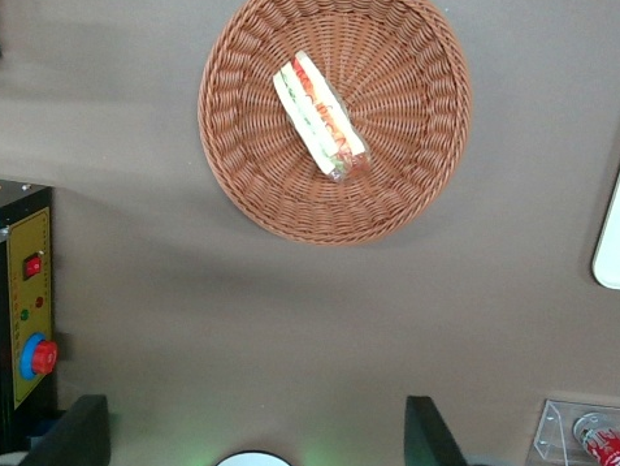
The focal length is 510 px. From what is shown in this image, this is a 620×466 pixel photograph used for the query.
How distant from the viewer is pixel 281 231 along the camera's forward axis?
1.912 ft

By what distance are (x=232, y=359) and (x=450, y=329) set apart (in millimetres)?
301

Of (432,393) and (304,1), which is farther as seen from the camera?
(432,393)

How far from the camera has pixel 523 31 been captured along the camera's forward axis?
574 millimetres

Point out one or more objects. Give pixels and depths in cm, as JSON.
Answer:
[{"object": "basket", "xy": [255, 171], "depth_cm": 60.2}, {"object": "sandwich", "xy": [317, 116], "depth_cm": 50.9}]

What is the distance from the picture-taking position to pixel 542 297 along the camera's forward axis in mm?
669

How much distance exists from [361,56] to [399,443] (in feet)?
1.76

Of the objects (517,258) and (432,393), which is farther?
(432,393)

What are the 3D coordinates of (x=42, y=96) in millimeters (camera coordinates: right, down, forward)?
(-317, -161, 590)

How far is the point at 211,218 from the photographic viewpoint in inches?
24.99

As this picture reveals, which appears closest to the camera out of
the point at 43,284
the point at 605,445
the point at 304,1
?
the point at 304,1

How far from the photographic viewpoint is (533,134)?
23.93 inches

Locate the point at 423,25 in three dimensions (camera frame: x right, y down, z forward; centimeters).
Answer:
(11.8, -21.6, 53.0)

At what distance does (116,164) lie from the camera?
2.015 ft

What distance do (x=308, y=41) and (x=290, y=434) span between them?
534mm

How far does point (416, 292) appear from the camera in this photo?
0.67 meters

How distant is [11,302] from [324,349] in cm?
38.8

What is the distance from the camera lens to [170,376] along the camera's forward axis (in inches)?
27.59
